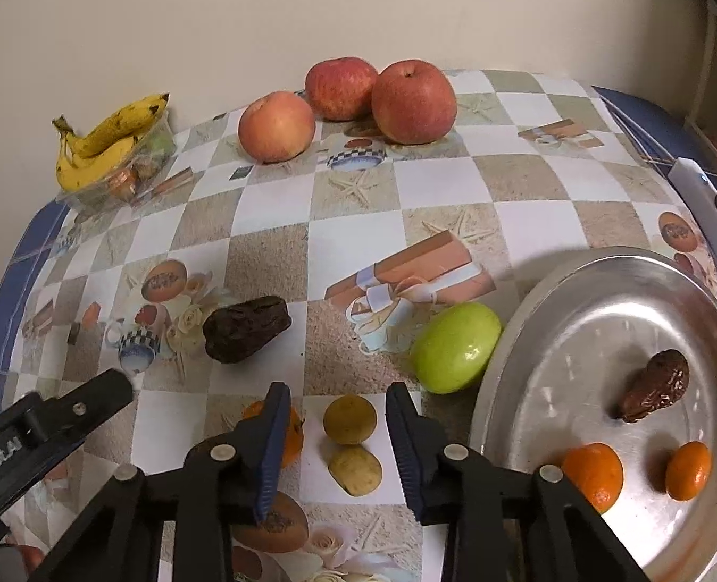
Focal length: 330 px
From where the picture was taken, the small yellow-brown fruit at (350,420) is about 14.9 centimetres away.
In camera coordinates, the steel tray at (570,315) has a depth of 16.1 centimetres.
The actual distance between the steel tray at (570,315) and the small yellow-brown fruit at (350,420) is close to 13.8 centimetres.
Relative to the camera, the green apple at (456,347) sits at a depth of 14.3 centimetres.
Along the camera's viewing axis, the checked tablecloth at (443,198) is 22.2 centimetres out.
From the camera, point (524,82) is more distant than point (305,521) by 15.5 centimetres.
